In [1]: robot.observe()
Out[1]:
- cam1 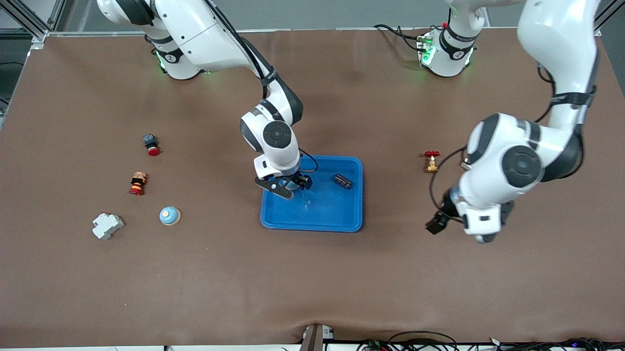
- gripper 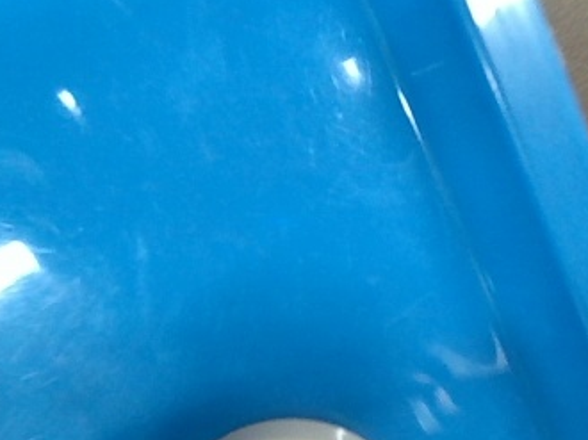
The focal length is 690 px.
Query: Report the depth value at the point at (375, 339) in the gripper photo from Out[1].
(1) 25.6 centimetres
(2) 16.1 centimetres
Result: 2
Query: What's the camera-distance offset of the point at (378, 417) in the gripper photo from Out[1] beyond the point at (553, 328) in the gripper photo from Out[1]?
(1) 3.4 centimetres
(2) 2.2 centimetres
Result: 2
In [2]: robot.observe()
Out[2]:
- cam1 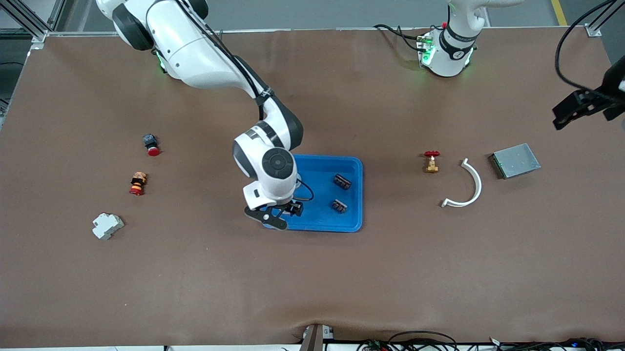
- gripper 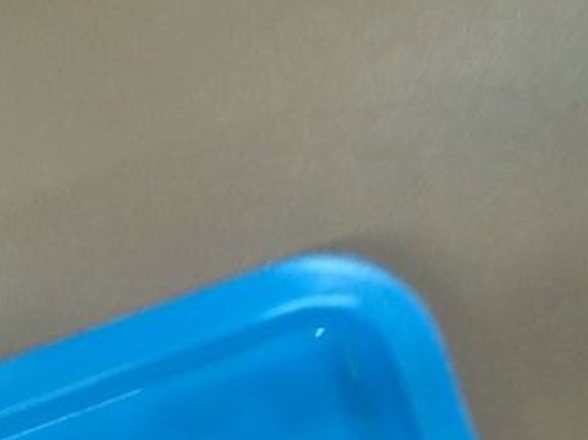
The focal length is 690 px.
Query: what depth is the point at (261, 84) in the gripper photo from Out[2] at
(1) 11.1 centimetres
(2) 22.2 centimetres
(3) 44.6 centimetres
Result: 2
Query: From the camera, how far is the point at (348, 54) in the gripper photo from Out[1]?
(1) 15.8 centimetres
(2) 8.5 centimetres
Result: 1
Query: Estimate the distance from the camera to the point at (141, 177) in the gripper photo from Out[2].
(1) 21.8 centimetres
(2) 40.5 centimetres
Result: 1
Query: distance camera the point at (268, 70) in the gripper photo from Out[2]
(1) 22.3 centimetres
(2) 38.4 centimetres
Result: 1
